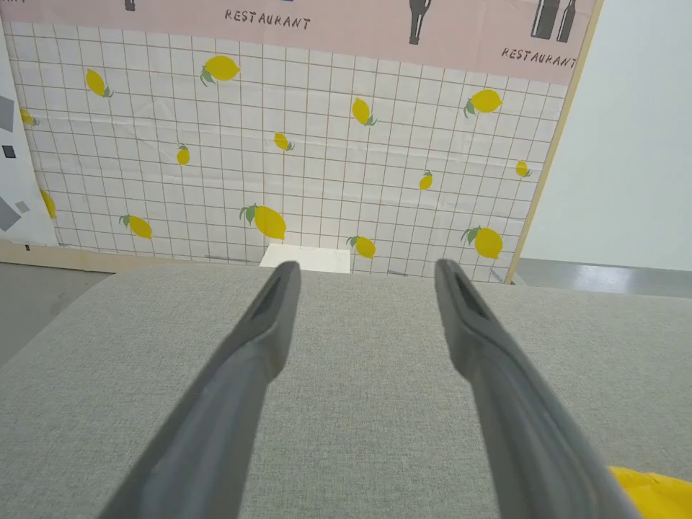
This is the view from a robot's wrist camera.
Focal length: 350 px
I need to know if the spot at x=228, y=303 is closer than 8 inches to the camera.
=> nope
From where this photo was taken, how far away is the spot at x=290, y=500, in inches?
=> approx. 7.9 inches
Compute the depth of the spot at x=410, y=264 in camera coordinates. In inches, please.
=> approx. 39.3 inches
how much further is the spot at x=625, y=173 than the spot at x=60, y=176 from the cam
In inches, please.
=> approx. 7.0 inches
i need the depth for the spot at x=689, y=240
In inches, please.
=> approx. 45.9 inches
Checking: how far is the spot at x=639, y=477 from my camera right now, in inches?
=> approx. 8.3 inches
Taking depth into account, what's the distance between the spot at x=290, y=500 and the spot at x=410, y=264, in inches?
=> approx. 32.8 inches
